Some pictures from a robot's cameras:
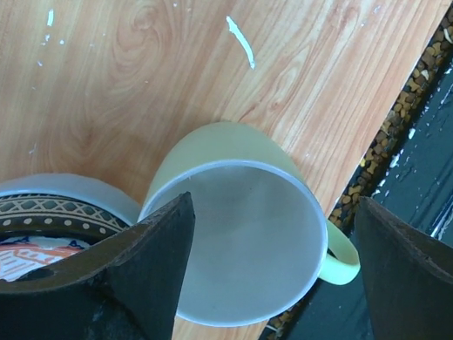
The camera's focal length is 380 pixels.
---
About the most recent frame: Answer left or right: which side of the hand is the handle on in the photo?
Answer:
right
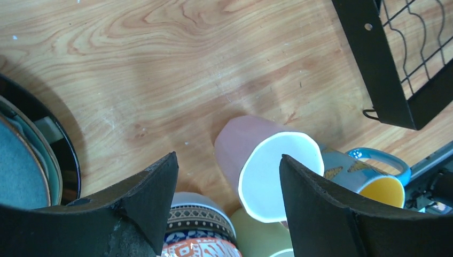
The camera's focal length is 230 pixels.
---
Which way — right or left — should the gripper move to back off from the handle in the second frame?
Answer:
left
